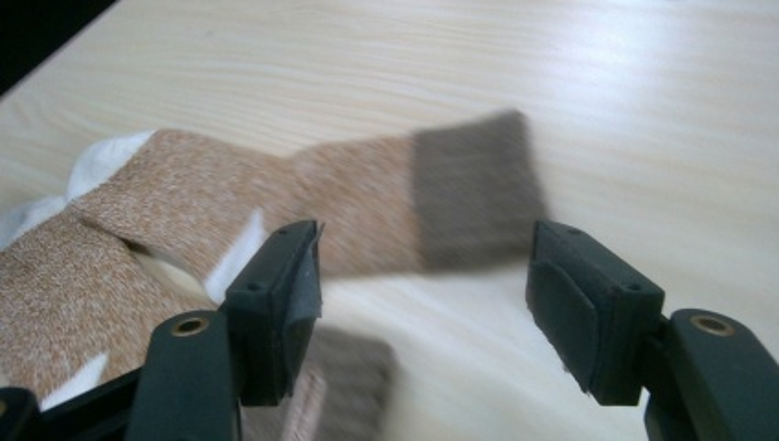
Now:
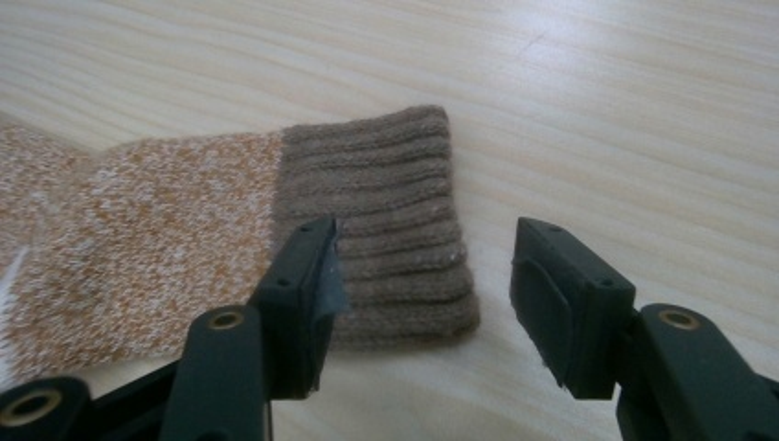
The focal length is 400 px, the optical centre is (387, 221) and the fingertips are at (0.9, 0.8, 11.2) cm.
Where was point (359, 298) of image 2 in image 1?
[479, 229]
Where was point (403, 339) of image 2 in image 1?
[507, 252]
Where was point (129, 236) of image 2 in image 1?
[321, 201]
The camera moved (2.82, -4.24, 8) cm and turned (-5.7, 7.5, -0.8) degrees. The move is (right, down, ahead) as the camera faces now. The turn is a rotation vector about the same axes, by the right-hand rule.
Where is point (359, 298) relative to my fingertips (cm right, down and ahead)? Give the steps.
Match in image 1: (479, 229)
Lens distortion: small
Corrected for the turn = (479, 229) rotated by (5.7, -7.5, 0.8) degrees = (425, 190)
Shift in y = 190 - 298 = -108 px
Pixels from centre = 190 - 221 = -31 px
Depth = (focal length × move down - pixels from centre × move ahead) / shift = (400 × (-4.24) - (-31) × 8) / (-108) = (-1696 - (-248)) / (-108) = -1448 / (-108) = 13.4 cm
Right of the camera = (x - centre x) × depth / focal length = (359 - 387) × 13.4 / 400 = -0.9 cm
Down from the camera = (y - centre y) × depth / focal length = (298 - 221) × 13.4 / 400 = 2.6 cm
From the fingertips = (right, down, depth) - fingertips = (-0.9, 2.6, 13.4) - (0.9, 0.8, 11.2) = (-1.8, 1.8, 2.2) cm
Is that point where the fingertips would close? no
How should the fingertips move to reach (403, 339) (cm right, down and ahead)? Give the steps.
Match in image 1: (507, 252)
Lens distortion: small
Corrected for the turn = (507, 252) rotated by (5.7, -7.5, 0.8) degrees = (451, 213)
Shift in y = 213 - 339 = -126 px
Pixels from centre = 213 - 221 = -8 px
Depth = (focal length × move down - pixels from centre × move ahead) / shift = (400 × (-4.24) - (-8) × 8) / (-126) = (-1696 - (-64)) / (-126) = -1632 / (-126) = 13.0 cm
Right of the camera = (x - centre x) × depth / focal length = (403 - 387) × 13.0 / 400 = 0.5 cm
Down from the camera = (y - centre y) × depth / focal length = (339 - 221) × 13.0 / 400 = 3.8 cm
From the fingertips = (right, down, depth) - fingertips = (0.5, 3.8, 13.0) - (0.9, 0.8, 11.2) = (-0.4, 3.0, 1.8) cm
Is that point where the fingertips would close? no
